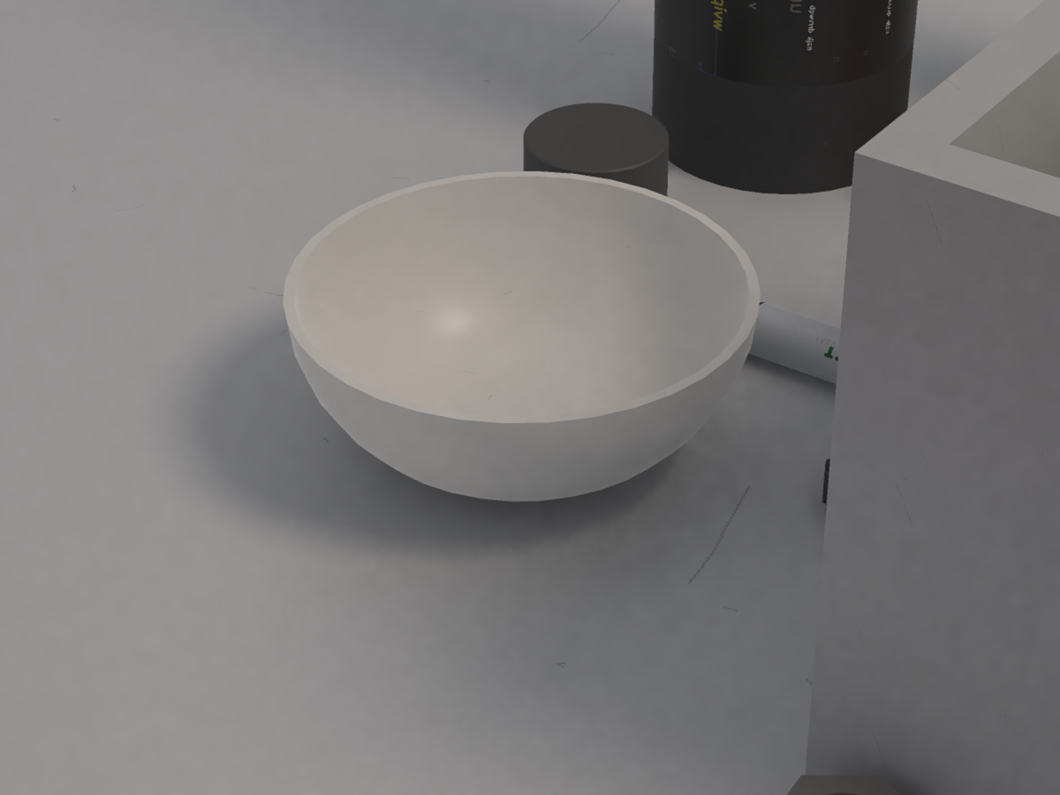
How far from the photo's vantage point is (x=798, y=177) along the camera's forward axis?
0.810 metres

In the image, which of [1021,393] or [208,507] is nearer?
[1021,393]

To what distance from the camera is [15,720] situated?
60.0cm

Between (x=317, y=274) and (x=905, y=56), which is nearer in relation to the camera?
(x=317, y=274)

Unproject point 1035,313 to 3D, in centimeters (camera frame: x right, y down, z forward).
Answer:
(9.9, -1.7, 47.6)

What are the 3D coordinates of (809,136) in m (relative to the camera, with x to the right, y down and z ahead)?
(0.092, -0.086, 0.801)

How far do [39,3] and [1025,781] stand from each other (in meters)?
0.554

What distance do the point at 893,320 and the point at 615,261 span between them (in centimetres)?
23.2

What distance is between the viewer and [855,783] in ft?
1.821

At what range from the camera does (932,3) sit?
935 millimetres

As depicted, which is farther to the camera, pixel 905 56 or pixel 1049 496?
pixel 905 56

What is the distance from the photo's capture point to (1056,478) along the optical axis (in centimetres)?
49.3

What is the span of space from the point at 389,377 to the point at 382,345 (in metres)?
0.010

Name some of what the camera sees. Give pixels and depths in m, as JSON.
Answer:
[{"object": "bowl", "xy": [521, 329], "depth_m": 0.727}]

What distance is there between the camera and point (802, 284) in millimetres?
766

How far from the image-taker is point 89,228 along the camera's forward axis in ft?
2.615

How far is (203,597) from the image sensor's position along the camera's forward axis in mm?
639

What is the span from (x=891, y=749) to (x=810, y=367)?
0.182 metres
